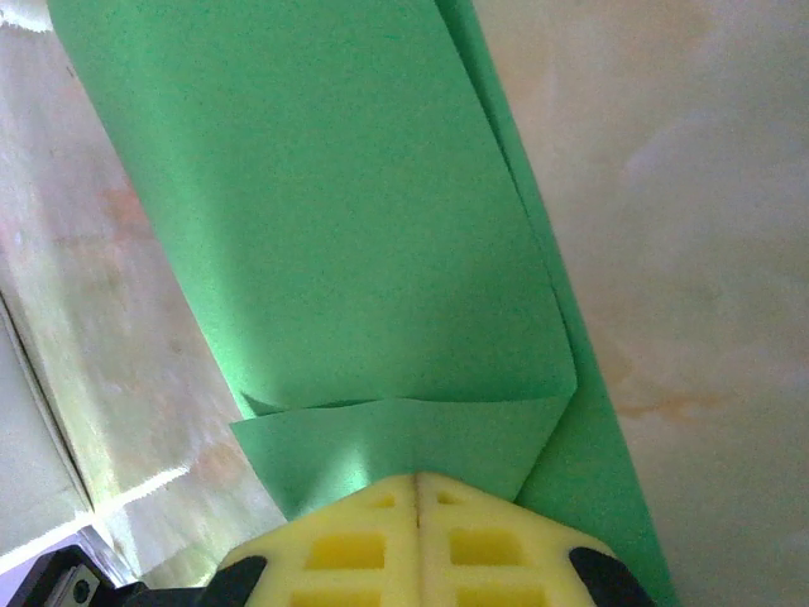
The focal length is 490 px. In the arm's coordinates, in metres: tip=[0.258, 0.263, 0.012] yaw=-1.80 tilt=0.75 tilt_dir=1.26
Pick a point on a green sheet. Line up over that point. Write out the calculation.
Green sheet: at (321, 152)
Where the gripper would land: (424, 491)
Offset right in the image ~ -0.018 m
Offset up in the image ~ 0.061 m
Image right, in the arm's axes = (cos(yaw), sin(yaw)) = (cos(-1.80), sin(-1.80)) = (-0.227, -0.974)
Image up, in the arm's axes = (-sin(yaw), cos(yaw)) = (0.974, -0.227)
Move = offset right * image right + offset up * image up = -0.018 * (-0.227, -0.974) + 0.061 * (0.974, -0.227) = (0.064, 0.004) m
New position = tip + move = (0.258, 0.263) + (0.064, 0.004) = (0.322, 0.267) m
Distance to move = sqrt(0.064**2 + 0.004**2) = 0.064 m
Lined up before moving (within 0.02 m)? 0.064 >= 0.02, so no
